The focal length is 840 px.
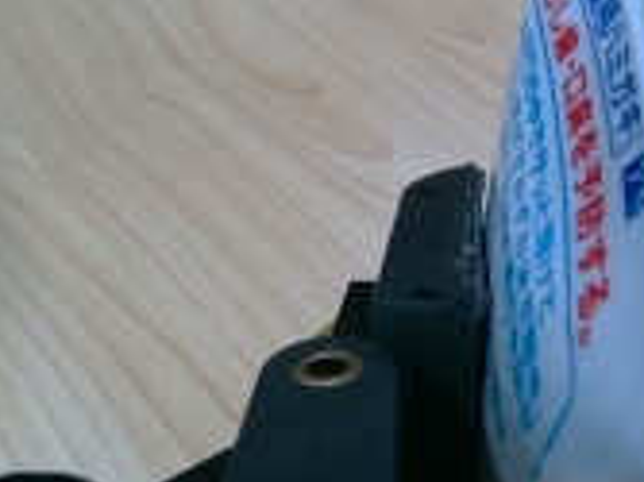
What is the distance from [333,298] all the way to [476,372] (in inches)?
7.26

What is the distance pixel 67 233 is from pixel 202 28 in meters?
0.102

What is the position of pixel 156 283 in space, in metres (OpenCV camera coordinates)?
(-0.051, 0.013, 0.287)

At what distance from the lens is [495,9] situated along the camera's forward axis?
328 millimetres

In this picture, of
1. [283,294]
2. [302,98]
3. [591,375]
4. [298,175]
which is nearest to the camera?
[591,375]

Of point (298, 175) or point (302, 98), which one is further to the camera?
point (302, 98)

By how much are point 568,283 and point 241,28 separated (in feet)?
0.968

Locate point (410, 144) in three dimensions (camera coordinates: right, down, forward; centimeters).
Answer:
(3.2, -3.4, 29.8)

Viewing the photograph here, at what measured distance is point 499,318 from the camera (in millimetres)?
84

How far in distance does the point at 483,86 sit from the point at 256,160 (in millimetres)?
87

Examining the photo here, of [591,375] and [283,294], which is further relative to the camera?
[283,294]

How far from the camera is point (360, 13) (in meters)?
0.341

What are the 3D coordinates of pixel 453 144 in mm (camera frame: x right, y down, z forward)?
(47, -34, 294)

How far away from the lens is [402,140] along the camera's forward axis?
0.300 meters

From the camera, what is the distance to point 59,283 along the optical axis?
0.969ft

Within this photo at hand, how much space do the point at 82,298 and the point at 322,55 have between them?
0.125 m

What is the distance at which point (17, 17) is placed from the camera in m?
0.378

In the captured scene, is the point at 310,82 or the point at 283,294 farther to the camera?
the point at 310,82

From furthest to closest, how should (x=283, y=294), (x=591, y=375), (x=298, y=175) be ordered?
(x=298, y=175), (x=283, y=294), (x=591, y=375)

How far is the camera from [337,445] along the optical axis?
0.067 meters

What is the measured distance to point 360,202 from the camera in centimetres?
28.9

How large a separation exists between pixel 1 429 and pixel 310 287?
96mm

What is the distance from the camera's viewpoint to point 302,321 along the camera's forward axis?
10.51 inches
